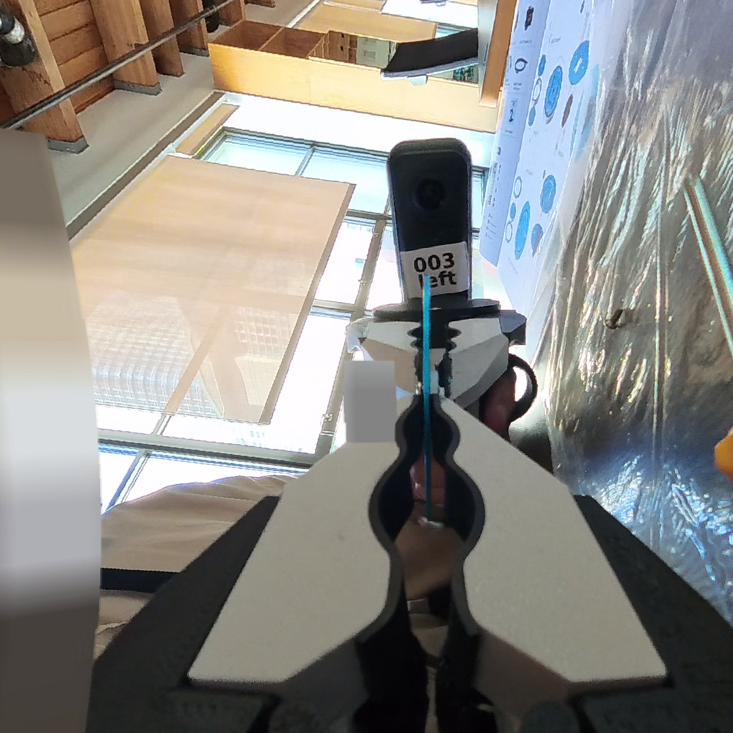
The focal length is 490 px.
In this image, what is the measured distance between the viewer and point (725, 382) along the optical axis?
0.101m

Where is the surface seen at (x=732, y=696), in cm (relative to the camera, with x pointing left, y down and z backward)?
(-4.5, 4.1, -5.0)

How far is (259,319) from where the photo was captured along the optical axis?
2.810m

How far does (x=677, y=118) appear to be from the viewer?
15.3 centimetres

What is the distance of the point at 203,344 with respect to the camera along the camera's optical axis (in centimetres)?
264.6

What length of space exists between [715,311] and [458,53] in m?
1.563

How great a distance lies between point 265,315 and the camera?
2.826 metres

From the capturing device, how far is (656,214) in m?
0.154

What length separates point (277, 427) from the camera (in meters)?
2.432

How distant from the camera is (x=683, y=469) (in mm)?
110

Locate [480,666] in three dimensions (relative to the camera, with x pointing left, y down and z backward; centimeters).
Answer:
(-1.6, 4.3, -6.3)

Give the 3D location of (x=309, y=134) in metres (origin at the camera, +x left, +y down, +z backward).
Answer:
(0.462, -1.990, -4.958)

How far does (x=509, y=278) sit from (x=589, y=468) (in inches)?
10.29

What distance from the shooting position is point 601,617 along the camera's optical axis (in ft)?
0.204
